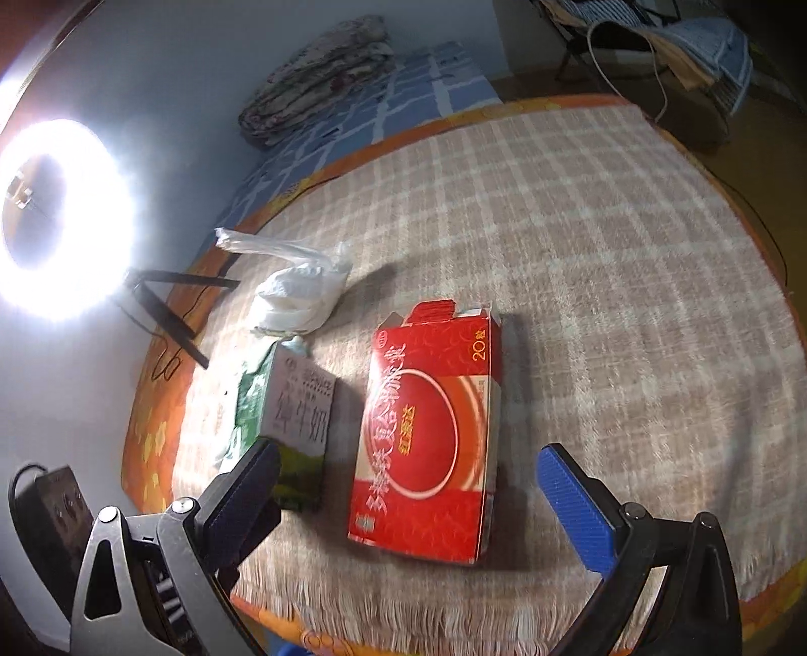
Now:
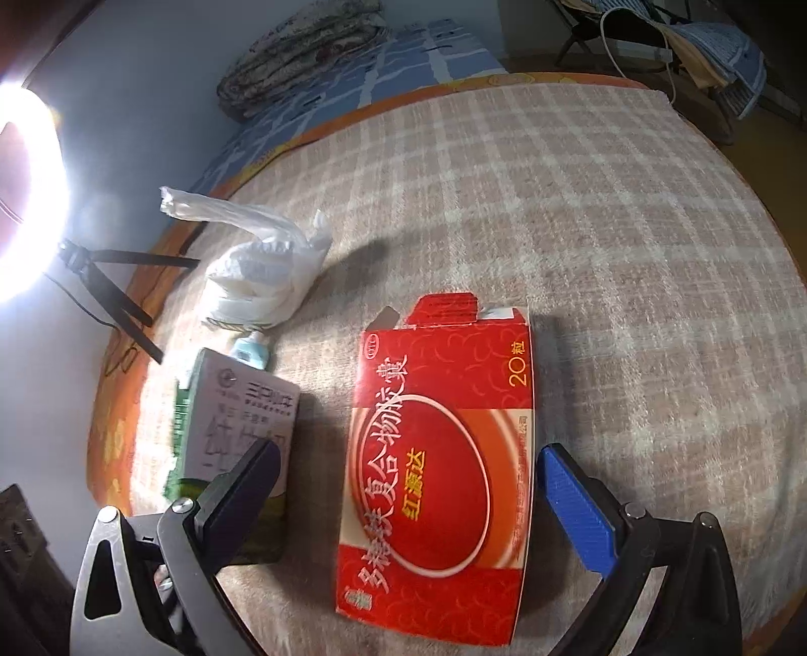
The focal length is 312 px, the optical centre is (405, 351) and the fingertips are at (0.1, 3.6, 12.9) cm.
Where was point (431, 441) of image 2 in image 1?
[419, 399]
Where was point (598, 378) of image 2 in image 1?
[548, 357]
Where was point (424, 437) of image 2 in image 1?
[414, 397]
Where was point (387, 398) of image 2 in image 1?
[391, 373]
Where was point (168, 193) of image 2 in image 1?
[224, 233]
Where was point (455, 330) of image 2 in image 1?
[438, 325]
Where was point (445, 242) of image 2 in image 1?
[437, 264]
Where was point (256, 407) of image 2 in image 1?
[309, 388]
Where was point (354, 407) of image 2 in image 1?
[369, 382]
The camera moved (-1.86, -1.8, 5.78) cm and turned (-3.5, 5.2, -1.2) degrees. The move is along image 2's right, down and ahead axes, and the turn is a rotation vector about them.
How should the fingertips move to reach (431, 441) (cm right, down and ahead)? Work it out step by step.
Match in image 1: (419, 399)
Lens distortion: small
Without the rotation = (419, 399) rotated by (3.5, -5.2, 1.2) degrees = (390, 380)
Disparity in y = 380 - 441 = -61 px
Pixels from centre = 380 - 351 = 29 px
Depth = (focal length * move down - pixels from centre * move ahead) / disparity = (312 * (-1.8) - 29 * 5.78) / (-61) = (-561.6 - 167.62) / (-61) = -729.22 / (-61) = 12.0 cm
Right of the camera ~ 1.1 cm
Down from the camera ~ 3.6 cm
From the fingertips = (right, down, depth) - fingertips = (1.1, 3.6, 12.0) - (0.1, 3.6, 12.9) = (1.0, 0.0, -0.9) cm
Is that point where the fingertips would close? yes
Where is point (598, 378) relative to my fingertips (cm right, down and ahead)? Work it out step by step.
Match in image 1: (548, 357)
Lens distortion: too large to triangulate
Estimated depth ~ 12.2 cm
Right of the camera ~ 8.8 cm
Down from the camera ~ 1.3 cm
From the fingertips = (right, down, depth) - fingertips = (8.8, 1.3, 12.2) - (0.1, 3.6, 12.9) = (8.7, -2.3, -0.7) cm
Is that point where the fingertips would close? no
